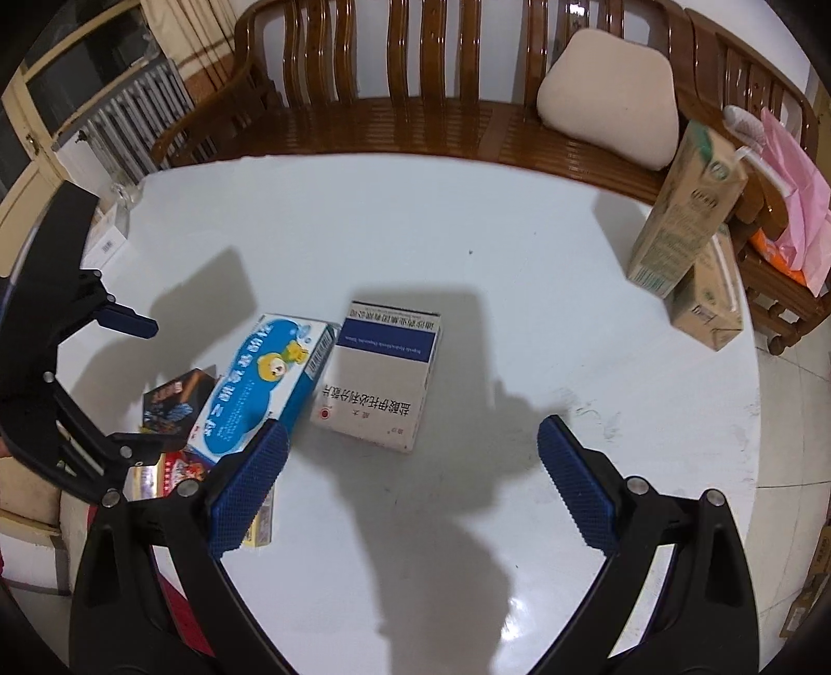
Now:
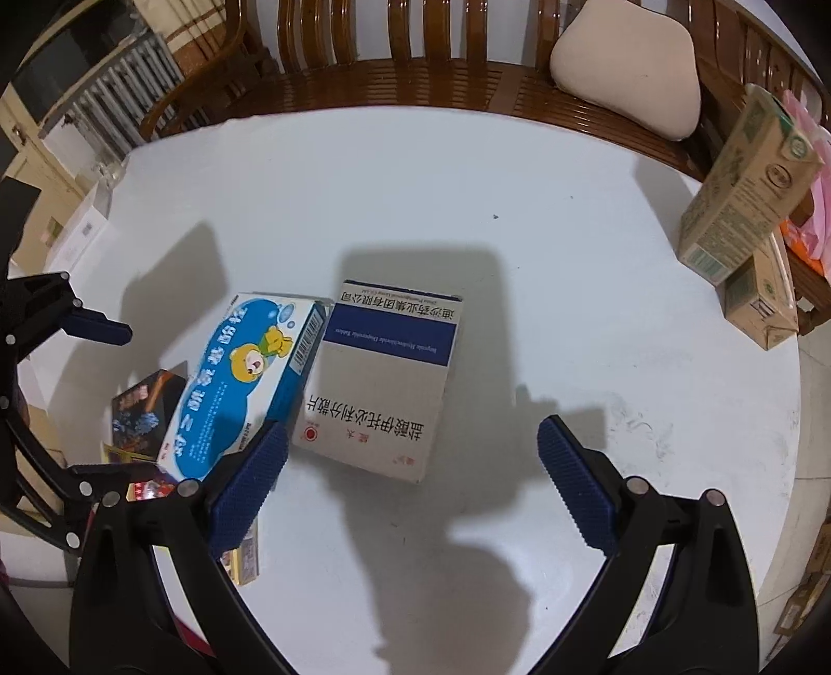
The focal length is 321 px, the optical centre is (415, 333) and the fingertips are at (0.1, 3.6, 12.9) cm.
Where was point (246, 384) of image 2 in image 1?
[270, 382]
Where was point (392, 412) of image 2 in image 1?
[387, 395]
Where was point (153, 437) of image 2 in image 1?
[186, 423]
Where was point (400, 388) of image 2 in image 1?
[393, 378]
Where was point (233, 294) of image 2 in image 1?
[260, 313]
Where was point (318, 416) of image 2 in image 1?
[331, 400]
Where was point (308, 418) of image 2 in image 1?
[323, 402]
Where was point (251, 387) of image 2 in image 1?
[274, 385]
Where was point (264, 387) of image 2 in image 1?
[284, 385]
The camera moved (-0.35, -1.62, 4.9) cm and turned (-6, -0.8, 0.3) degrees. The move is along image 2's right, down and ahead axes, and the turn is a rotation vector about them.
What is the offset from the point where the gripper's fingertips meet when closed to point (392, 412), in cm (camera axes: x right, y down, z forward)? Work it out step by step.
In image 1: (387, 395)
Lens distortion: small
With the camera's turn undone = (387, 395) rotated by (6, 0.8, -0.3) degrees = (392, 361)
Disparity in y = 361 - 412 = -51 px
Pixels from centre = 361 - 333 = 28 px
Depth = (focal length × move down - pixels from centre × move ahead) / disparity = (321 × (-1.62) - 28 × 4.9) / (-51) = (-520.02 - 137.2) / (-51) = -657.22 / (-51) = 12.9 cm
Right of the camera = (x - centre x) × depth / focal length = (392 - 415) × 12.9 / 321 = -0.9 cm
Down from the camera = (y - centre y) × depth / focal length = (412 - 333) × 12.9 / 321 = 3.2 cm
From the fingertips = (right, down, depth) - fingertips = (-0.9, 3.2, 12.9) - (0.1, 3.6, 12.9) = (-1.0, -0.4, 0.0) cm
Between the fingers? yes
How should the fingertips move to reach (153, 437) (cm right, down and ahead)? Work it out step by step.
In image 1: (186, 423)
Lens distortion: too large to triangulate
Estimated depth ≈ 13.2 cm
Right of the camera ≈ -15.3 cm
Down from the camera ≈ 6.1 cm
From the fingertips = (right, down, depth) - fingertips = (-15.3, 6.1, 13.2) - (0.1, 3.6, 12.9) = (-15.4, 2.5, 0.3) cm
Between the fingers? no
